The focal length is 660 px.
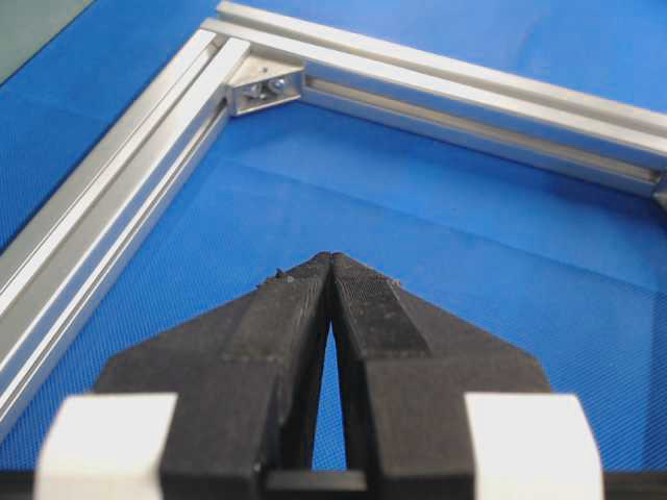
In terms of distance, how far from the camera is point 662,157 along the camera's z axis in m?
0.32

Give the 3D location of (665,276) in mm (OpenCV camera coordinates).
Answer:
(159, 14, 306)

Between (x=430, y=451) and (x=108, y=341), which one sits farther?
(x=108, y=341)

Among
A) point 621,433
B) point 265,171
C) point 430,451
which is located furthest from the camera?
point 265,171

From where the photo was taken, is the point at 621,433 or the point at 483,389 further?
the point at 621,433

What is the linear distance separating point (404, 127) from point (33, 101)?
0.674ft

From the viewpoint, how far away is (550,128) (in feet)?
1.10

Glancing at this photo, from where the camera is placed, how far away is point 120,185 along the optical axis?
289 millimetres

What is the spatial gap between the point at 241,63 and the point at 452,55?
0.14 m

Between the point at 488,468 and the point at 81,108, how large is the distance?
34.9 cm

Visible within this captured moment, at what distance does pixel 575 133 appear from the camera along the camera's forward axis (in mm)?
332

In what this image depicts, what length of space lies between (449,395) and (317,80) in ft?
1.06

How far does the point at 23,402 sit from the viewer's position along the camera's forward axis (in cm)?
23.9

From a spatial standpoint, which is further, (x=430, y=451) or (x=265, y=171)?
(x=265, y=171)

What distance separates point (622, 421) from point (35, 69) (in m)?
0.36

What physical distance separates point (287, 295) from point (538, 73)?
0.36 metres

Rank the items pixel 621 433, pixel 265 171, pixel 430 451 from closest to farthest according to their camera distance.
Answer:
1. pixel 430 451
2. pixel 621 433
3. pixel 265 171

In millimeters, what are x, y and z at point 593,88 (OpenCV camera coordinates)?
(168, -97, 408)

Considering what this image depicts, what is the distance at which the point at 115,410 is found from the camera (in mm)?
69

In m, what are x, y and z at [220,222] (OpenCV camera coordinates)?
(-0.048, -0.011, 0.312)

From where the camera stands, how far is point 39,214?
272 millimetres

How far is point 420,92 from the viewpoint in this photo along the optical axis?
1.142ft

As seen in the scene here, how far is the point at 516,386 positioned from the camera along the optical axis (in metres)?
0.07
